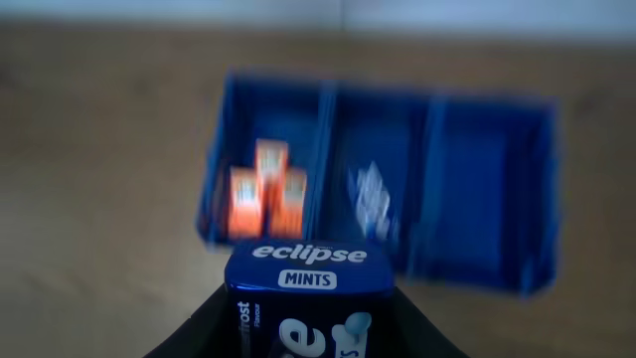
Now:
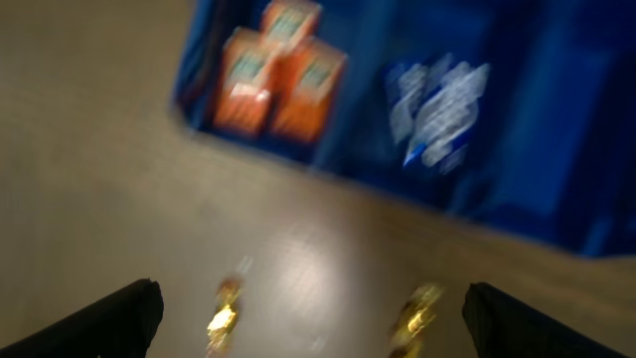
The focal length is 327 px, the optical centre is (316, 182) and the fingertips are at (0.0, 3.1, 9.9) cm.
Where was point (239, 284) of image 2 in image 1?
out of view
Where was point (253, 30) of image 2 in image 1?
[248, 167]
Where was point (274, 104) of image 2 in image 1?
[268, 216]
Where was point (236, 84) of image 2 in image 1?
[239, 206]
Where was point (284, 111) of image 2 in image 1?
[276, 219]
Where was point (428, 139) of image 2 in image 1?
[374, 219]
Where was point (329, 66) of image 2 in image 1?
[300, 181]
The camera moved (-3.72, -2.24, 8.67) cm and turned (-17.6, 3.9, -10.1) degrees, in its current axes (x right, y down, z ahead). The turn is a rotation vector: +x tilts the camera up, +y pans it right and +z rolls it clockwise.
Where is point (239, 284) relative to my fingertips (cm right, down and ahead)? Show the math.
In image 1: out of view, so can't triangulate
Depth by eye ≈ 27.4 cm
Right of the camera ≈ -6.4 cm
Down from the camera ≈ 8.7 cm
From the fingertips = (right, down, depth) - fingertips = (-6.4, 8.7, 27.4) - (0.0, 3.1, 9.9) = (-6.4, 5.6, 17.5) cm
Between the fingers? no
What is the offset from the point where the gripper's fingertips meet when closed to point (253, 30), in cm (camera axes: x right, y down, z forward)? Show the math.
In image 1: (248, 167)
Lens distortion: small
Without the rotation = (248, 167) rotated by (17.6, -3.9, 10.1) degrees = (232, 46)
Disparity in x = 232 - 253 = -21 px
Pixels from centre = 232 - 316 = -84 px
Depth = (focal length · move right - pixels from centre · move ahead) / disparity = (327 · (-3.72) - (-84) · 8.67) / (-21) = (-1216.44 - (-728.28)) / (-21) = -488.16 / (-21) = 23.2 cm
Right of the camera = (x - centre x) · depth / focal length = (253 - 316) · 23.2 / 327 = -4.5 cm
Down from the camera = (y - centre y) · depth / focal length = (30 - 182) · 23.2 / 327 = -10.8 cm
From the fingertips = (right, down, depth) - fingertips = (-4.5, -10.8, 23.2) - (0.0, 3.1, 9.9) = (-4.5, -13.9, 13.3) cm
Between the fingers? no
